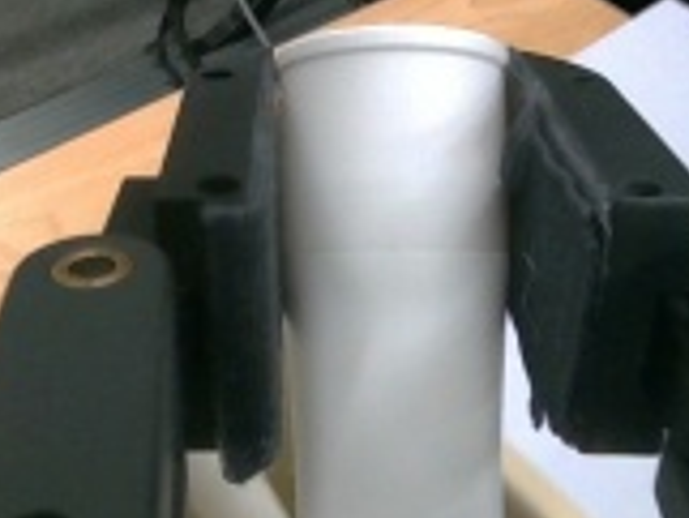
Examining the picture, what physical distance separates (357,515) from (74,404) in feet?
0.140

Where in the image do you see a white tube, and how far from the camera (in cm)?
[391,348], 9.6 cm

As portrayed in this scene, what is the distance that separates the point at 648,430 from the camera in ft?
0.293

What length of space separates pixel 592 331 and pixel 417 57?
0.034 meters

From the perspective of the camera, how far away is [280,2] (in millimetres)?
1581

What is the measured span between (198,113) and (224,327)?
0.083ft

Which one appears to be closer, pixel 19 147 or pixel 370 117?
pixel 370 117

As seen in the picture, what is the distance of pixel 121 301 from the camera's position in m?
0.073

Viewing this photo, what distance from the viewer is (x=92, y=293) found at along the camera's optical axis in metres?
0.074

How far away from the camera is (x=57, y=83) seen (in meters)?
1.342

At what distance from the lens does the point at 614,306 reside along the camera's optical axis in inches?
3.27

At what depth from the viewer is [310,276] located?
99 millimetres

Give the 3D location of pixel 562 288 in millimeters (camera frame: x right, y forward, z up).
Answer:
(21, 89, -3)

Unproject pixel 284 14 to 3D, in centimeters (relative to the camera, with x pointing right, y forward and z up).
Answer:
(-10.3, 155.8, 41.4)

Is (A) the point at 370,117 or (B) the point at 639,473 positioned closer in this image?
(A) the point at 370,117

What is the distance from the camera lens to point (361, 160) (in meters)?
0.097

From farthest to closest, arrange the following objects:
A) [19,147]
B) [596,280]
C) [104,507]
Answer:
[19,147], [596,280], [104,507]
